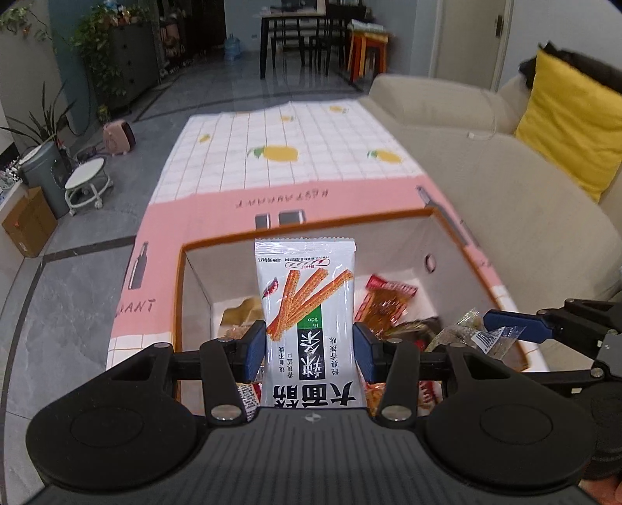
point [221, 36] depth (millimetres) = 3878
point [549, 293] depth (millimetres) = 383
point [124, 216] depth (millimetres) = 1121
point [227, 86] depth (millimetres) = 2511
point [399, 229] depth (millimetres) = 337
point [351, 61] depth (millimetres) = 2245
